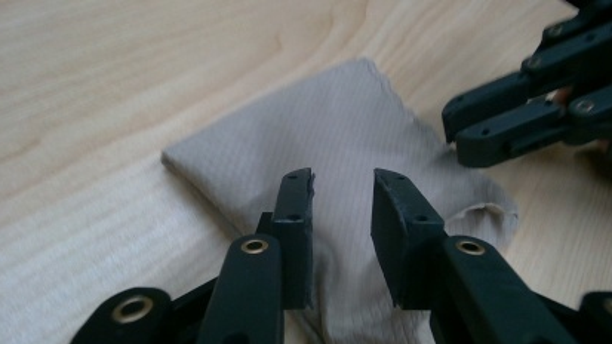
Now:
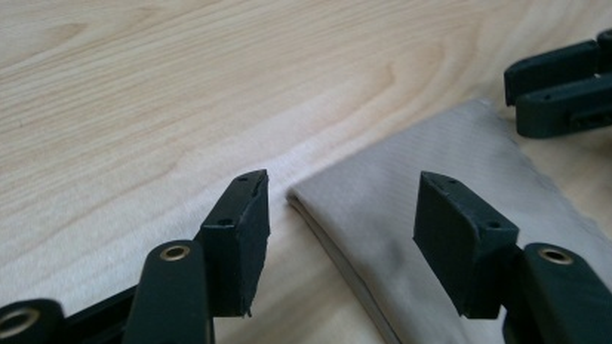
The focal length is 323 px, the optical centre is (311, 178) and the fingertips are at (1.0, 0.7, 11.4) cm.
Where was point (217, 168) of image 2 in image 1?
[89, 139]
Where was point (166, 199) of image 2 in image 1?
[28, 175]
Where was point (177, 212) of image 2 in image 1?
[35, 190]
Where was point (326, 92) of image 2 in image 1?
[210, 62]
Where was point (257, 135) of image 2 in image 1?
[134, 106]
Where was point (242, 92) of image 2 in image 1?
[118, 66]
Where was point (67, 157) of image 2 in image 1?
out of view
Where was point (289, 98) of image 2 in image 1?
[171, 71]
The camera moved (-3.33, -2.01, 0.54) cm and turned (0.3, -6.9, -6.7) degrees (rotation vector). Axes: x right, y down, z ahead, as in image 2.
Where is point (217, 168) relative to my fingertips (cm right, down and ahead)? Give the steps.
In image 1: (89, 139)
Lens distortion: small
Corrected for the turn = (89, 139) rotated by (-0.3, 6.9, 6.7) degrees = (148, 122)
Shift in x = 148 - 217 = -69 px
Pixels from centre = 148 - 311 = -163 px
Depth = (focal length * move right - pixels from centre * move ahead) / shift = (323 * (-3.33) - (-163) * 0.54) / (-69) = (-1075.59 - (-88.02)) / (-69) = -987.57 / (-69) = 14.3 cm
Right of the camera = (x - centre x) * depth / focal length = (217 - 311) * 14.3 / 323 = -4.2 cm
Down from the camera = (y - centre y) * depth / focal length = (168 - 178) * 14.3 / 323 = -0.4 cm
From the fingertips = (right, down, depth) - fingertips = (-4.2, -0.4, 14.3) - (1.0, 0.7, 11.4) = (-5.2, -1.1, 2.9) cm
Would closing now pinch that exact spot? no
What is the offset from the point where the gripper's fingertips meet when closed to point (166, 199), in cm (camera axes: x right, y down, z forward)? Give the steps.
In image 1: (28, 175)
Lens distortion: small
Corrected for the turn = (28, 175) rotated by (-0.3, 6.9, 6.7) degrees = (92, 149)
Shift in x = 92 - 166 = -74 px
Pixels from centre = 92 - 311 = -219 px
Depth = (focal length * move right - pixels from centre * move ahead) / shift = (323 * (-3.33) - (-219) * 0.54) / (-74) = (-1075.59 - (-118.26)) / (-74) = -957.33 / (-74) = 12.9 cm
Right of the camera = (x - centre x) * depth / focal length = (166 - 311) * 12.9 / 323 = -5.8 cm
Down from the camera = (y - centre y) * depth / focal length = (199 - 178) * 12.9 / 323 = 0.8 cm
From the fingertips = (right, down, depth) - fingertips = (-5.8, 0.8, 12.9) - (1.0, 0.7, 11.4) = (-6.8, 0.1, 1.5) cm
Would closing now pinch that exact spot? no
